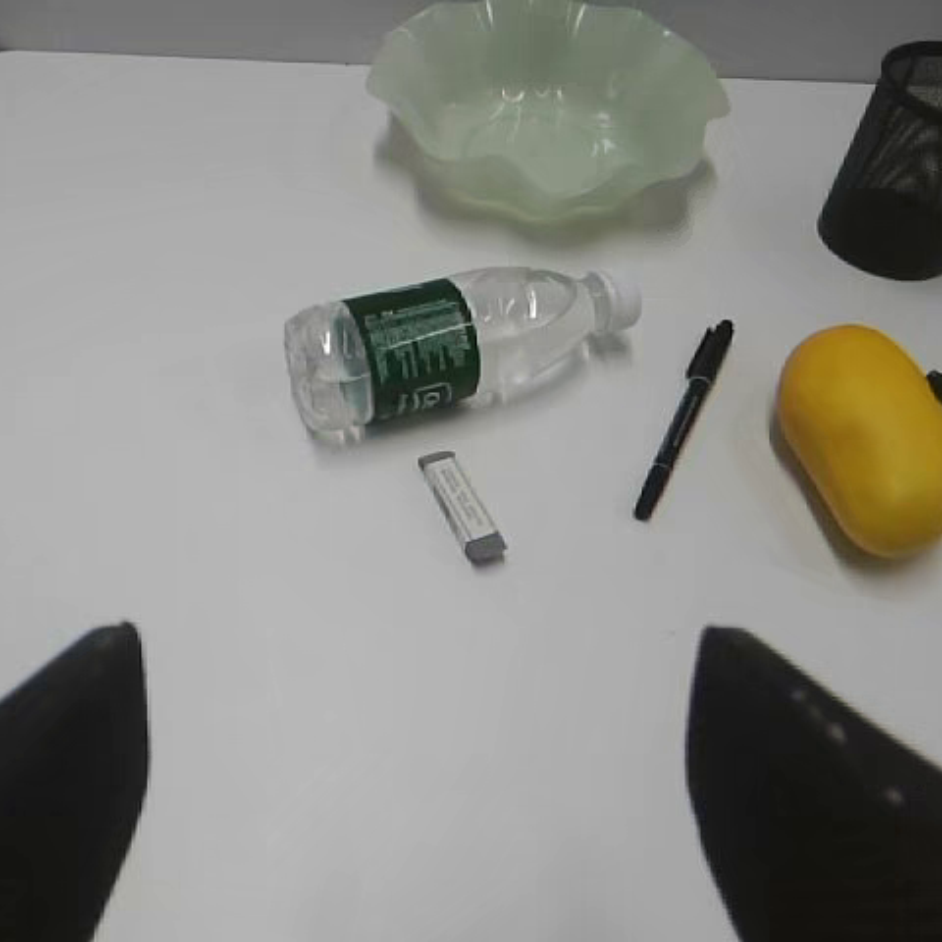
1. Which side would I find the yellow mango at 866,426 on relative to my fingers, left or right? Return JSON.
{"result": "right"}
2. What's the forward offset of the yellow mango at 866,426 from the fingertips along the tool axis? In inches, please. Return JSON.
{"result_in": 11.1}
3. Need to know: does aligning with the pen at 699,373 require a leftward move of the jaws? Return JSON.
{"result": false}
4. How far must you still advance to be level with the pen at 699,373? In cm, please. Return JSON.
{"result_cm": 36.0}
